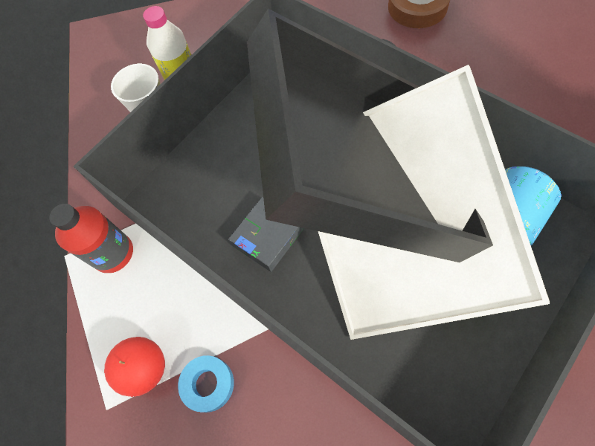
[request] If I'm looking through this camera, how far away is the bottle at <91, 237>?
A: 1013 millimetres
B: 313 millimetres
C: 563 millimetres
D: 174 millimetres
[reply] C
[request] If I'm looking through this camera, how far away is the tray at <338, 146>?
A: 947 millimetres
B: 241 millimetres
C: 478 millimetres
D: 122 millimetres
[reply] C
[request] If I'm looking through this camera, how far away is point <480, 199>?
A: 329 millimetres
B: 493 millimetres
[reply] B
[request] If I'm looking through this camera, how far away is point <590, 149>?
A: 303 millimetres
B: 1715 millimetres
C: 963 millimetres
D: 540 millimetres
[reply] D
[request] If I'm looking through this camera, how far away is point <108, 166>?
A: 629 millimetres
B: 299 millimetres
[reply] A
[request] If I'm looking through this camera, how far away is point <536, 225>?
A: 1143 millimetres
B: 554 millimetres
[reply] B
